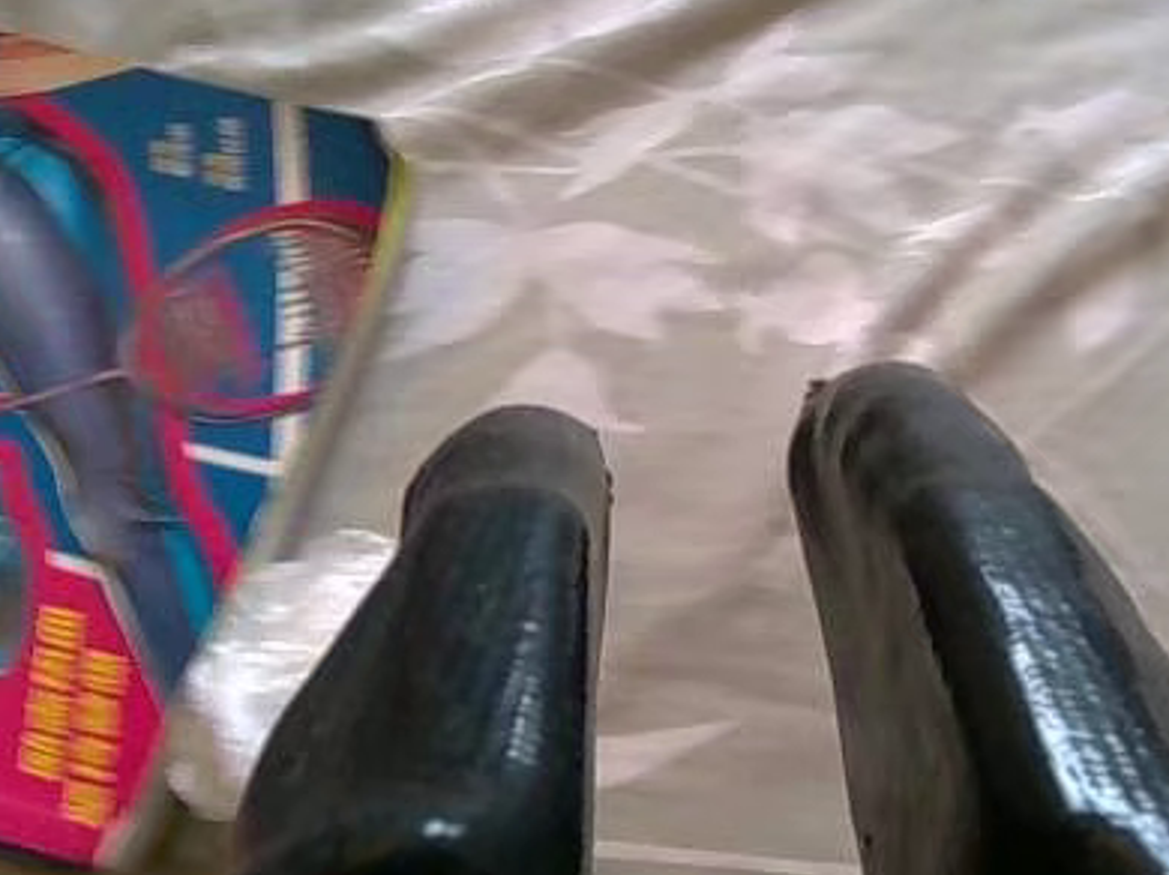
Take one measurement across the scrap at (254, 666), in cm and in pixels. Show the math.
Real span ≈ 5.6 cm
Edges: (178, 790), (339, 530)
Span in the image = √((339 − 178)² + (790 − 530)²) = 306 px
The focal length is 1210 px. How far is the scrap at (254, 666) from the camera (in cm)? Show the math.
Depth = focal length × real span / span in the image = 1210 × 5.6 / 306 = 22.1 cm
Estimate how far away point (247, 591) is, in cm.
21.8
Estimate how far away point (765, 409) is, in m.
0.269
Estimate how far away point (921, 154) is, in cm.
30.7
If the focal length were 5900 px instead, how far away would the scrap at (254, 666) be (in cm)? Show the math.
Depth = focal length × real span / span in the image = 5900 × 5.6 / 306 = 108.0 cm
